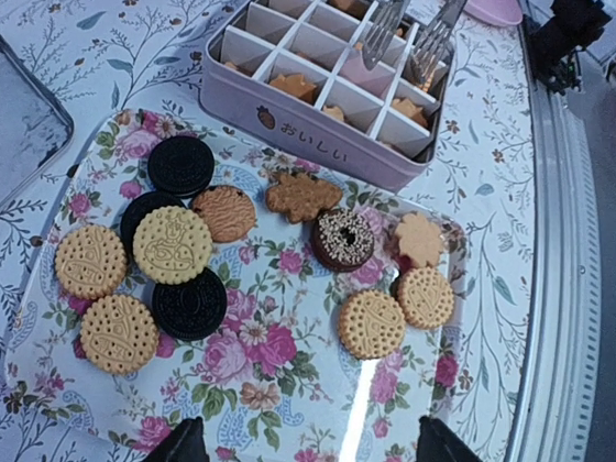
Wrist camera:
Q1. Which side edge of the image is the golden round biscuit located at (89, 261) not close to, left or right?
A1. Right

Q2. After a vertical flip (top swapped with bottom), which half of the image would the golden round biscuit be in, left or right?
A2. Left

